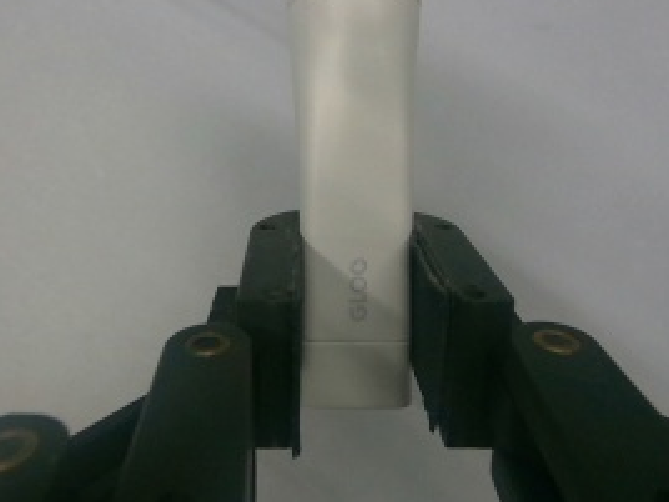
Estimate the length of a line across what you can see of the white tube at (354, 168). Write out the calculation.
Actual size ≈ 1.9 cm
Opposite edges: (300, 168), (410, 168)
Apparent size = 410 - 300 = 110 px
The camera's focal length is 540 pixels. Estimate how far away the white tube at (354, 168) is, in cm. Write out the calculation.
Depth = focal length * actual size / apparent size = 540 * 1.9 / 110 = 9.3 cm
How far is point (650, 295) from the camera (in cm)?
13.9
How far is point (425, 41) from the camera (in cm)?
16.1
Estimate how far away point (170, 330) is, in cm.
14.2
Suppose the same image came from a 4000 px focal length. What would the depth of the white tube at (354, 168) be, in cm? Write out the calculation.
Depth = focal length * actual size / apparent size = 4000 * 1.9 / 110 = 69.1 cm
